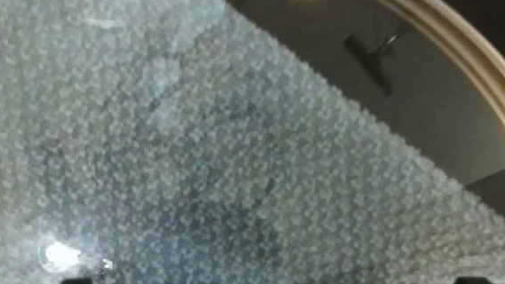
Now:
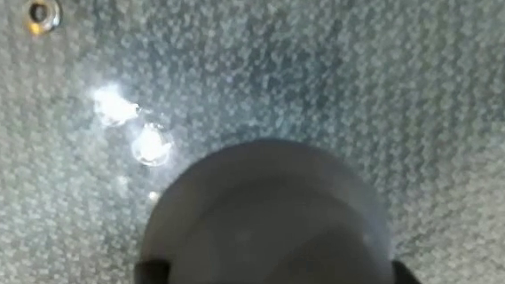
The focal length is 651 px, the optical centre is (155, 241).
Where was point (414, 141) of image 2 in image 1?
out of view
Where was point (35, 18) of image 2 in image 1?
out of view
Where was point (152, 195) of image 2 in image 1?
out of view
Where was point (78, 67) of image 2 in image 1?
out of view
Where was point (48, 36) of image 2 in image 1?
out of view
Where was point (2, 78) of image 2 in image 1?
out of view
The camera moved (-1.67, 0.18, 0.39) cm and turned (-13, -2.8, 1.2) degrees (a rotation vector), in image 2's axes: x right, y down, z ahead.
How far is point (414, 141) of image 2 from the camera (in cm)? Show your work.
In image 1: out of view, so can't triangulate
Depth by eye ~ 19.4 cm
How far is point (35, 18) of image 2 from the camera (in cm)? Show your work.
In image 1: out of view, so can't triangulate
Depth by eye ~ 18.0 cm
